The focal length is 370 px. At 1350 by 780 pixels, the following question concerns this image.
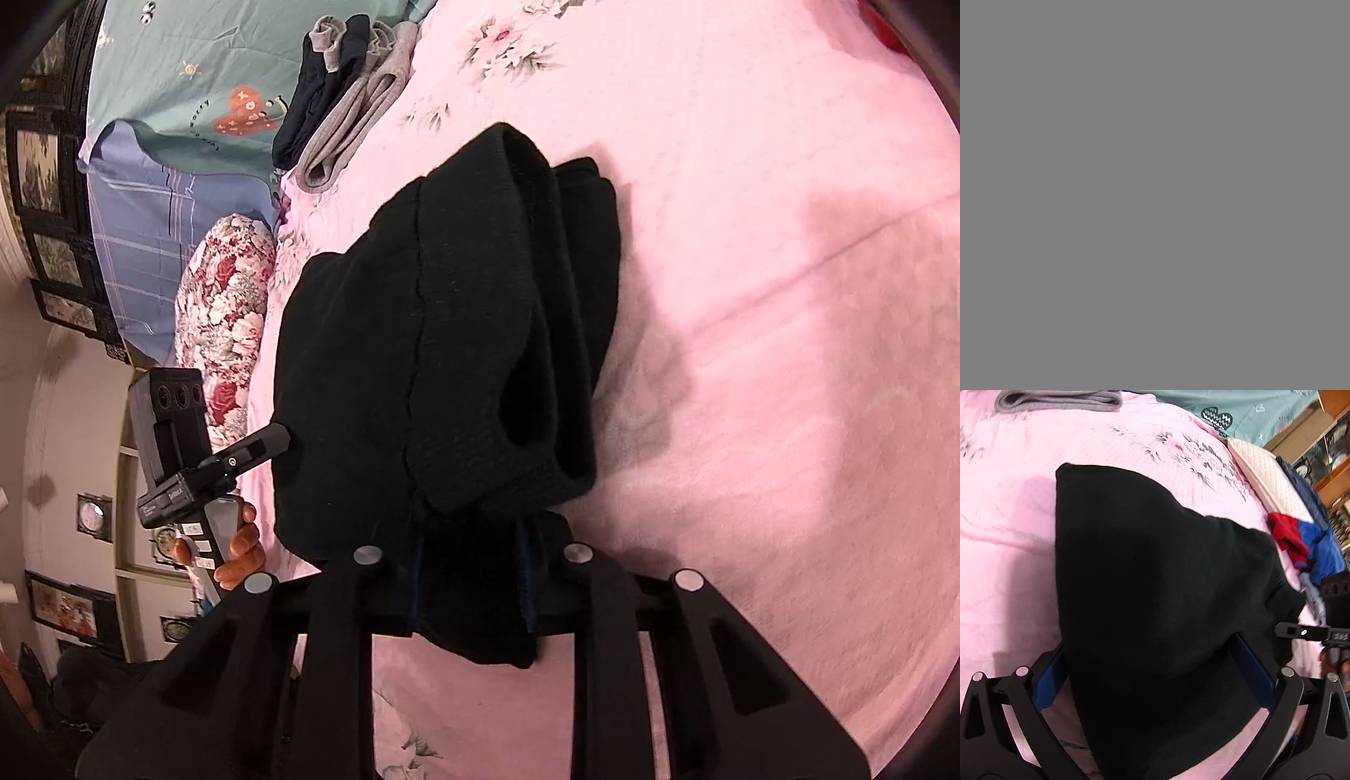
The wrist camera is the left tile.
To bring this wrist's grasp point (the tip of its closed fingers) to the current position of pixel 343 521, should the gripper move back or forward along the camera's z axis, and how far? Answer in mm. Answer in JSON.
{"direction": "forward", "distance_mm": 41}

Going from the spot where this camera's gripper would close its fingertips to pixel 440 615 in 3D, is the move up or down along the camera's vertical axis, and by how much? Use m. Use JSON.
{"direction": "down", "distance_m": 0.041}

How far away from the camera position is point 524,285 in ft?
0.303

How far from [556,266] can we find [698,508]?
82mm

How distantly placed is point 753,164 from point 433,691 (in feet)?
0.813

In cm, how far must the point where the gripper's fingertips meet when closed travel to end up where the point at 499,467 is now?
4.2

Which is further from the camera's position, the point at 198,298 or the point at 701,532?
the point at 198,298

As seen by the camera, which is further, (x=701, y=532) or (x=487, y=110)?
(x=487, y=110)

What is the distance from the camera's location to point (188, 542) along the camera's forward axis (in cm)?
21.1

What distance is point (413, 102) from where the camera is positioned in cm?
31.7

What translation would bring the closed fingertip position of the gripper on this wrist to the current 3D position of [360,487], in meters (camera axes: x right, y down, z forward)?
(-0.055, 0.009, 0.035)

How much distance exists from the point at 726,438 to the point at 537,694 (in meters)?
0.105

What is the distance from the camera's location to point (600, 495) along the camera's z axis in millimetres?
107

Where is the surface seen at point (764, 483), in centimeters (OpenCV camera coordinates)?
(7.5, 2.4, 7.1)

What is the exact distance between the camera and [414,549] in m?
0.087

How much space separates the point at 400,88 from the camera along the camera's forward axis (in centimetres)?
32.9

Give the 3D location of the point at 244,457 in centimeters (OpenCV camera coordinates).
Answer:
(-14.0, 4.0, 18.8)

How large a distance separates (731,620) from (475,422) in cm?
7.9

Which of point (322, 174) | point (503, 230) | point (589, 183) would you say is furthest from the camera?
point (322, 174)

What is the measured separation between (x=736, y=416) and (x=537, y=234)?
80 millimetres

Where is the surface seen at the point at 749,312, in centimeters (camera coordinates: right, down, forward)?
(7.8, -2.2, 8.2)

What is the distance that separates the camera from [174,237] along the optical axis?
0.703 m

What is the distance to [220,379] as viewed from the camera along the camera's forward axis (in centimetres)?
59.4

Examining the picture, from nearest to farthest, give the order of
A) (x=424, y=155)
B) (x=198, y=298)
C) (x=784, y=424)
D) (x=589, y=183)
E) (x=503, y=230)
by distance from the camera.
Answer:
(x=784, y=424)
(x=503, y=230)
(x=589, y=183)
(x=424, y=155)
(x=198, y=298)

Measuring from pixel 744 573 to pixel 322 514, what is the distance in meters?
0.194

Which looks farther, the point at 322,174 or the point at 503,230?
the point at 322,174

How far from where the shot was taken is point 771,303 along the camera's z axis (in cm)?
7.8
